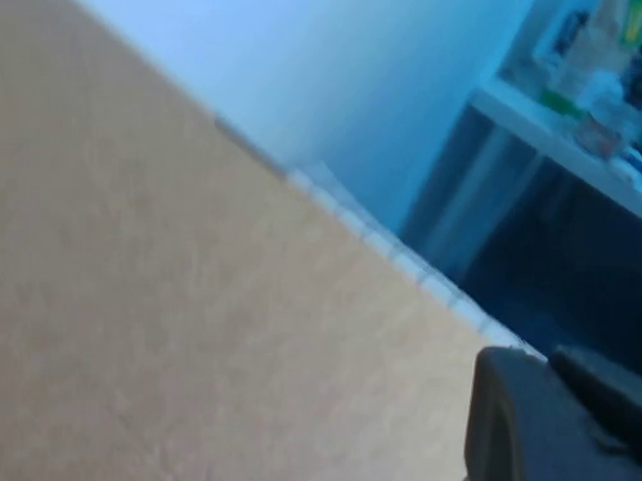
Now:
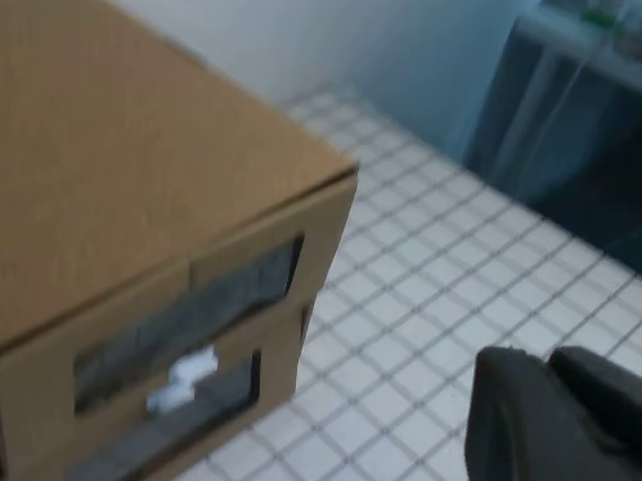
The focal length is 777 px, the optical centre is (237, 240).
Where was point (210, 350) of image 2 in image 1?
out of view
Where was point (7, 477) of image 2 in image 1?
out of view
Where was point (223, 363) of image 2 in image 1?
out of view
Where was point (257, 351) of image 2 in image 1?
out of view
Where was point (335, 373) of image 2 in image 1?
out of view
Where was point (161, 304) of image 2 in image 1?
out of view
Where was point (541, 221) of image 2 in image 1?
hidden
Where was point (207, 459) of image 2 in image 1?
out of view
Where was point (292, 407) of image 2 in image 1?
out of view
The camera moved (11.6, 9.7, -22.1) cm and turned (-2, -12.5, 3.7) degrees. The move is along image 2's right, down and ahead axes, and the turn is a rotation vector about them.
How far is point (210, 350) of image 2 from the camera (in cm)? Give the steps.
Same point in image 1: out of view, so can't triangulate
Depth ≈ 50.9 cm
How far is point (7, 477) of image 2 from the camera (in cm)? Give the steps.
Same point in image 1: out of view, so can't triangulate
Depth ≈ 43.4 cm
